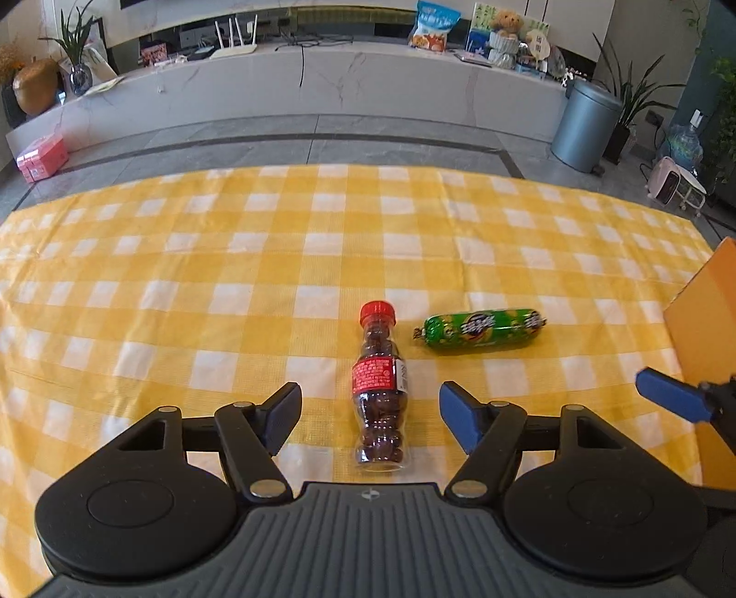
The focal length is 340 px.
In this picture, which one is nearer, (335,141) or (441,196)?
(441,196)

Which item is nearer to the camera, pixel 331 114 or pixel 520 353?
pixel 520 353

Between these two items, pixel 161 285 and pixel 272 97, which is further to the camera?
pixel 272 97

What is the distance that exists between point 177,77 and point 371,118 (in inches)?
34.37

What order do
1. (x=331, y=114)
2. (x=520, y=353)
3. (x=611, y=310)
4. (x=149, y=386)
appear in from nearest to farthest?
1. (x=149, y=386)
2. (x=520, y=353)
3. (x=611, y=310)
4. (x=331, y=114)

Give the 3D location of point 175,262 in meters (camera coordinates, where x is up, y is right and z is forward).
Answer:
(0.037, -0.156, 0.245)

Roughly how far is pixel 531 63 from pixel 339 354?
1.659 m

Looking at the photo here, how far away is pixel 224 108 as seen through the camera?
3.928ft

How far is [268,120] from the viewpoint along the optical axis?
1.240m

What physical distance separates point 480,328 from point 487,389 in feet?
0.128

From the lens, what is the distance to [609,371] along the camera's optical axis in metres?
0.213

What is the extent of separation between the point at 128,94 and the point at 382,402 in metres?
1.724

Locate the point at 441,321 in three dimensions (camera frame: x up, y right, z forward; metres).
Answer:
(-0.008, 0.044, 0.206)

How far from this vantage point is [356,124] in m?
1.243

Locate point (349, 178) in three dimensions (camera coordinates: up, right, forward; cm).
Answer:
(12.7, -2.0, 32.0)

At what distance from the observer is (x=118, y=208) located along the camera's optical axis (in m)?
0.286

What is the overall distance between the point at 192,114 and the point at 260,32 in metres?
0.479

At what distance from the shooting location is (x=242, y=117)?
124.2 cm

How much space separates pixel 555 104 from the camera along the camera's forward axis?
1.187 metres

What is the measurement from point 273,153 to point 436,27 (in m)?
0.915

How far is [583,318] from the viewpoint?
0.240m

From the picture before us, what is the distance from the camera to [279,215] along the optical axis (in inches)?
11.11

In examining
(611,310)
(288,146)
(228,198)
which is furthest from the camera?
(288,146)
